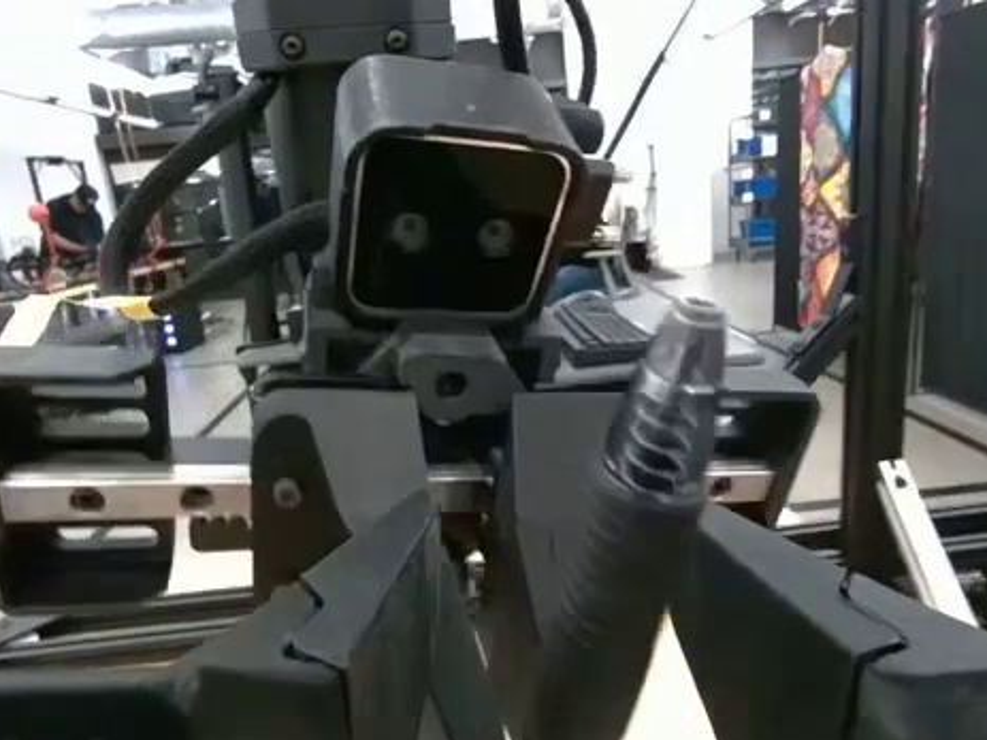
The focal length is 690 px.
Is the grey marker at (649,480) less than 65 mm from where the fingers end?
yes
